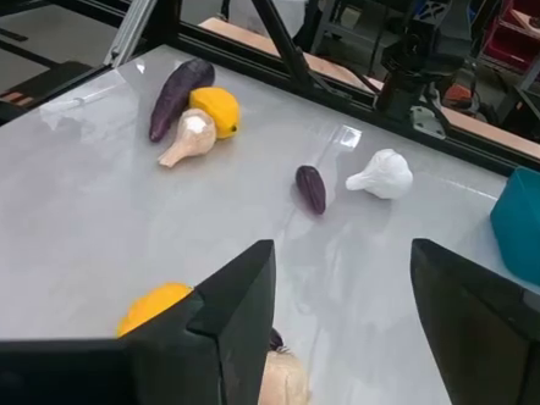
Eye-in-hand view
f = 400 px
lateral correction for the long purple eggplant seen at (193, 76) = left
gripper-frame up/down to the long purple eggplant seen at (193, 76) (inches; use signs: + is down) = -0.6
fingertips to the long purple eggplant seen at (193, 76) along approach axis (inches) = 15.2
